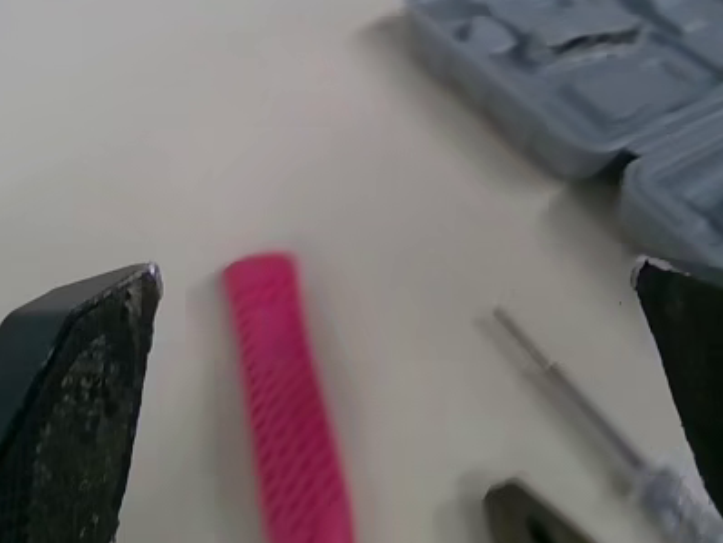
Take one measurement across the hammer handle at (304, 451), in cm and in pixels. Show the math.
Real size ~ 2.1 cm
Edge pixels: (253, 461), (336, 446)
Size in pixels = sqrt((336 - 253)**2 + (461 - 446)**2) = 84 px
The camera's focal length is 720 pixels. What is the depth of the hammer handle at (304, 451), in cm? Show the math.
Distance = focal length * real size / size in pixels = 720 * 2.1 / 84 = 18.0 cm
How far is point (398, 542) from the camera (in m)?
0.17
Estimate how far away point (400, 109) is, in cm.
29.4
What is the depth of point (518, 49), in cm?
31.3
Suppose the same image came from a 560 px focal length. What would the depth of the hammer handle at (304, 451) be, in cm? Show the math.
Distance = focal length * real size / size in pixels = 560 * 2.1 / 84 = 14.0 cm
